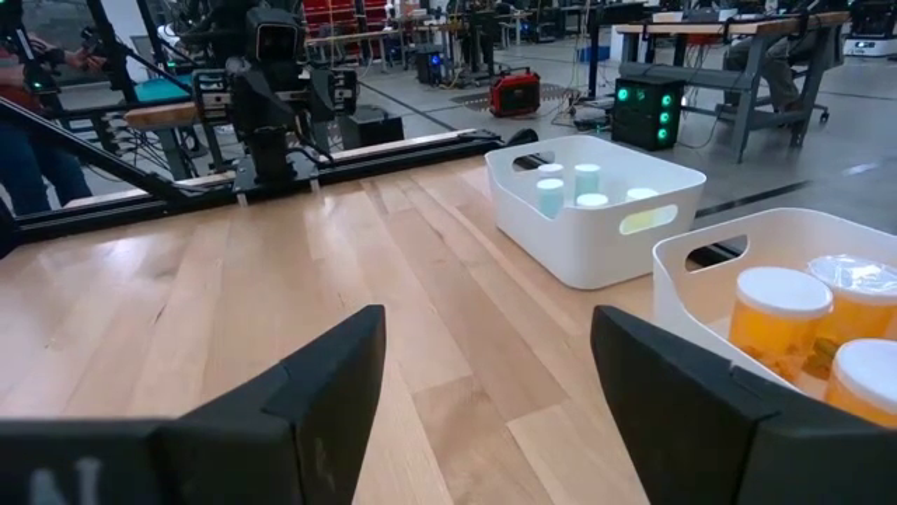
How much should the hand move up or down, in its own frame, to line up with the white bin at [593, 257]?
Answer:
8.0 centimetres down.
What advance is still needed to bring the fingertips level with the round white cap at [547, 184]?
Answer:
Roughly 37.4 centimetres.
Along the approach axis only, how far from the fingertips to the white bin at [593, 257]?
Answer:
Roughly 25.8 centimetres.
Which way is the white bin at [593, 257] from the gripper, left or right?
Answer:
Right.
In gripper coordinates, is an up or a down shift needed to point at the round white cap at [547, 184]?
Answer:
Down.
